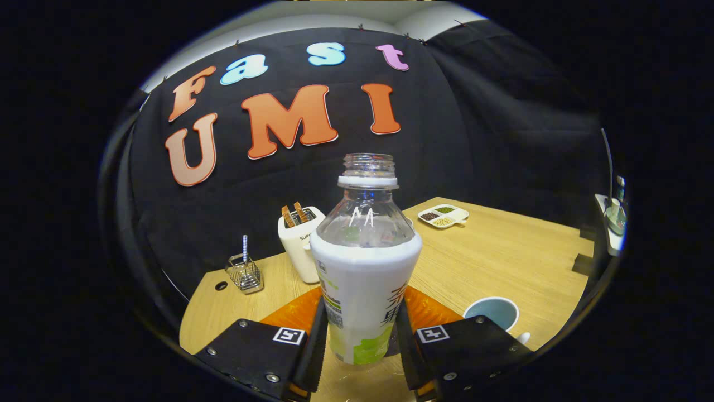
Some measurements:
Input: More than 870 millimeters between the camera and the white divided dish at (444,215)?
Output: No.
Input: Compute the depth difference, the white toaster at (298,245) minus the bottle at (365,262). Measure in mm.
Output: 268 millimeters.
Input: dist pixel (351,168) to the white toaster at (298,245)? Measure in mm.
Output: 299 millimeters.
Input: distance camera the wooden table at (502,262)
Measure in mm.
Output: 291 millimeters.
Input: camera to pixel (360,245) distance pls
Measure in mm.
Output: 81 millimeters.
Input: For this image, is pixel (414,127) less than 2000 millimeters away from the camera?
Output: Yes.
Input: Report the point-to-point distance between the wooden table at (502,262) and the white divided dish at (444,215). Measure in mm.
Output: 311 millimeters.
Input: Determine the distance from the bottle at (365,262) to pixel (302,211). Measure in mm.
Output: 407 millimeters.
